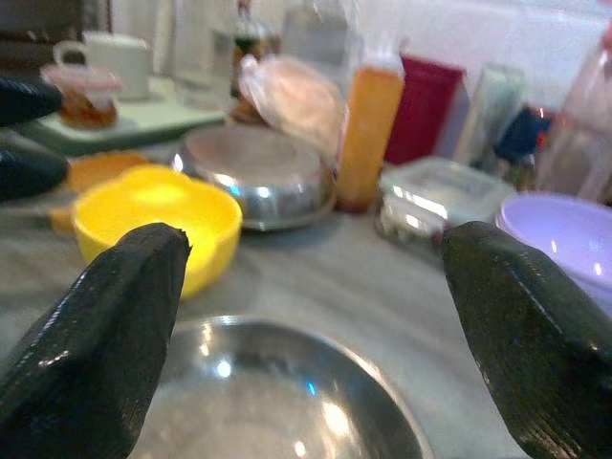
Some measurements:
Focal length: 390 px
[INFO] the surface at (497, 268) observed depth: 7.3 cm
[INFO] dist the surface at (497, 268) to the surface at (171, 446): 15.6 cm
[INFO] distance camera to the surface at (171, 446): 16.3 cm
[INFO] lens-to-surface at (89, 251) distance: 24.2 cm
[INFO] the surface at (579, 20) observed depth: 48.2 cm
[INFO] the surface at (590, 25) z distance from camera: 47.5 cm
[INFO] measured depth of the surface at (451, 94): 54.3 cm
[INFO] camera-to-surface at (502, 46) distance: 54.2 cm
